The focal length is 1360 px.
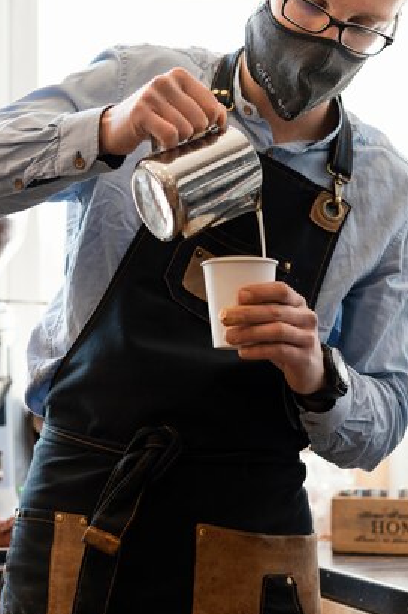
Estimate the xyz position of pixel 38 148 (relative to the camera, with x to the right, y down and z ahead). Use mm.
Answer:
(-161, -154, 1314)

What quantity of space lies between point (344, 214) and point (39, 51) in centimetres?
164

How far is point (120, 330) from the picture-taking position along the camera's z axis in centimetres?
139

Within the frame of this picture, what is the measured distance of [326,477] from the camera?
278cm

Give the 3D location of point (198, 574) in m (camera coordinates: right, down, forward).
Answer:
(-0.01, 0.27, 1.38)

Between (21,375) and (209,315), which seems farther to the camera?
(21,375)

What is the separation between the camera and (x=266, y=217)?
4.82 ft

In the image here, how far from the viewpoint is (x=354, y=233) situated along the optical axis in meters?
1.52

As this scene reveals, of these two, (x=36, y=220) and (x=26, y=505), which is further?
(x=36, y=220)

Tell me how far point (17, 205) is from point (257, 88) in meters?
0.31

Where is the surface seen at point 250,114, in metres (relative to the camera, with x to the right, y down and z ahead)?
(0.05, -0.21, 1.49)

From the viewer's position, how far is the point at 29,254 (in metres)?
2.95

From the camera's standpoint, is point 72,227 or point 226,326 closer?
point 226,326

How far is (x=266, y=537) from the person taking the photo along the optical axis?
1.42 m

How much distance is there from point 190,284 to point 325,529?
4.53 ft

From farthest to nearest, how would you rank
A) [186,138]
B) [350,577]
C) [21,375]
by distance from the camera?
1. [21,375]
2. [350,577]
3. [186,138]

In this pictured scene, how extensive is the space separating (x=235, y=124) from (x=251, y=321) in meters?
0.33

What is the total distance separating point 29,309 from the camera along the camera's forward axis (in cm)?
293

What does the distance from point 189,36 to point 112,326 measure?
183cm

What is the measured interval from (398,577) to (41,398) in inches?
27.2

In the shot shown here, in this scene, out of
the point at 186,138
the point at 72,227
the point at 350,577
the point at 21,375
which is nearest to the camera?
the point at 186,138

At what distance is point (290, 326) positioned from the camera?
127 cm

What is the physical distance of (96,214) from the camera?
1.43 metres
